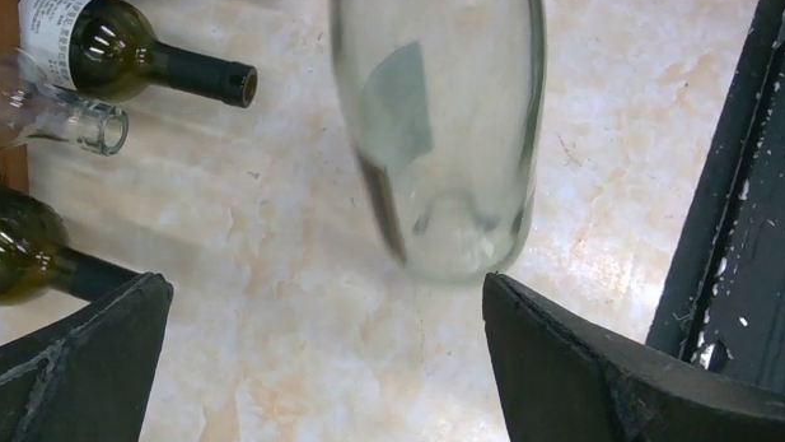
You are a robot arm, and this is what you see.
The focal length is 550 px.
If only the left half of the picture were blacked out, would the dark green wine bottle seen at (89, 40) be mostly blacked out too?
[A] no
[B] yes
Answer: [B] yes
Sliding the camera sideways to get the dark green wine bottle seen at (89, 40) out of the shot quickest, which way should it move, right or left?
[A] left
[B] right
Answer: [B] right
